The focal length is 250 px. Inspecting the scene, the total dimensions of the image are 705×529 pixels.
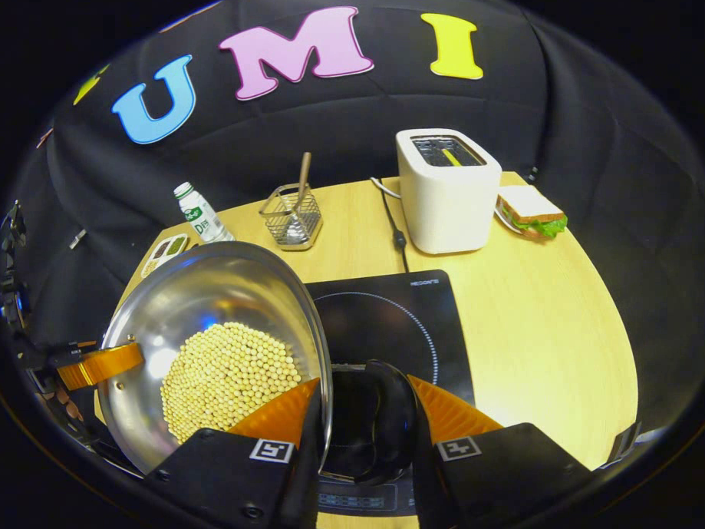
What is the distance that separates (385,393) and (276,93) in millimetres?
740

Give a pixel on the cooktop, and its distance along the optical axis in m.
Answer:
(399, 320), 0.272 m

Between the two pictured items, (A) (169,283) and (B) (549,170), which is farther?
(B) (549,170)

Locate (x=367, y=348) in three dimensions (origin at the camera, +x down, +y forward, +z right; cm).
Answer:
(10.3, 25.4, 1.6)

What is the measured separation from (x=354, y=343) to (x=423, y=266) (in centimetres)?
18.8

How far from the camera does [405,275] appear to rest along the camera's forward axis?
1.034ft

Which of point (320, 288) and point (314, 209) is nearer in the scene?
point (320, 288)

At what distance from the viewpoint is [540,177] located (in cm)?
68.2

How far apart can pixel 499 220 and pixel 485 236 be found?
105mm

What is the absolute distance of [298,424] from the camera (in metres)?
0.079

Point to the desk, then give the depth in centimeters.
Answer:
[545, 335], 24.8 centimeters

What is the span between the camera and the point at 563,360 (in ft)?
0.701

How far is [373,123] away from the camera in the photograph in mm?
588

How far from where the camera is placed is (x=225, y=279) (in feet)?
0.669

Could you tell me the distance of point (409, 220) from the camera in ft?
1.355

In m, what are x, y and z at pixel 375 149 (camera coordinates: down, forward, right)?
(-0.383, 0.652, 0.064)

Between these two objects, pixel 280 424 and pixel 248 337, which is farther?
pixel 248 337

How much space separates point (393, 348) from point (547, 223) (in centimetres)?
35.9

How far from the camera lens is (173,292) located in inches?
8.19
